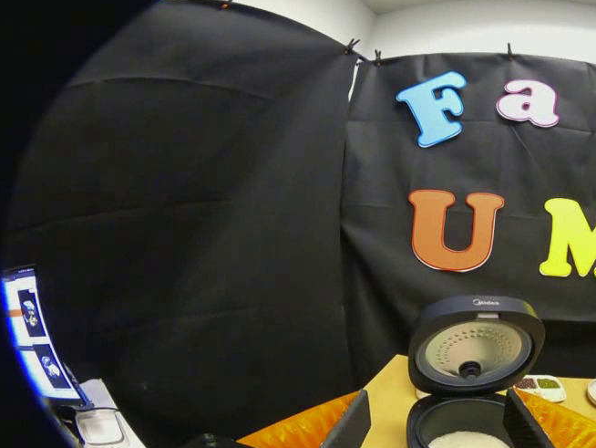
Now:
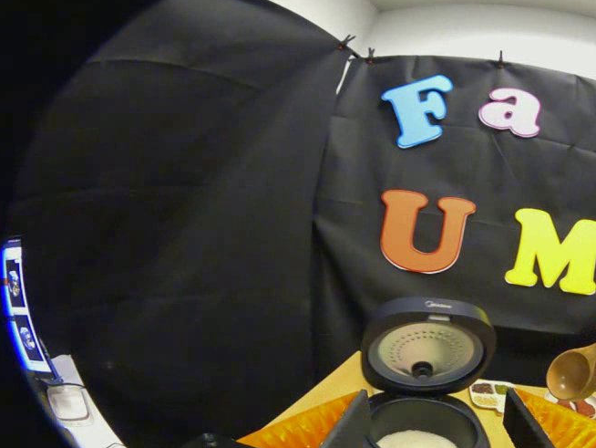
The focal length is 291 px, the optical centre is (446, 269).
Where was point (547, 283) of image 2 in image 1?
[581, 272]
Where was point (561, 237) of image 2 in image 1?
[592, 225]
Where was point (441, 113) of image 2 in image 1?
[458, 109]
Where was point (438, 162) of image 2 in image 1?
[462, 159]
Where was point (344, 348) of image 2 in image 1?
[383, 353]
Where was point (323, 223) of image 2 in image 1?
[350, 228]
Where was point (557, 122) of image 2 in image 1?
[575, 110]
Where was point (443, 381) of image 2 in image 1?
[491, 380]
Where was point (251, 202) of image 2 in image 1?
[275, 212]
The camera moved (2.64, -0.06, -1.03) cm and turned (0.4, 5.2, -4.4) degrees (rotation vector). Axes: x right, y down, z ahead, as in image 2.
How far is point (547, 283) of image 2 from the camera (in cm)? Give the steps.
Same point in image 1: (581, 272)
Lens distortion: too large to triangulate
Depth ≈ 93.9 cm
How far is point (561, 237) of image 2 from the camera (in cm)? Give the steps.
Same point in image 1: (592, 225)
Lens distortion: too large to triangulate
Depth ≈ 92.5 cm
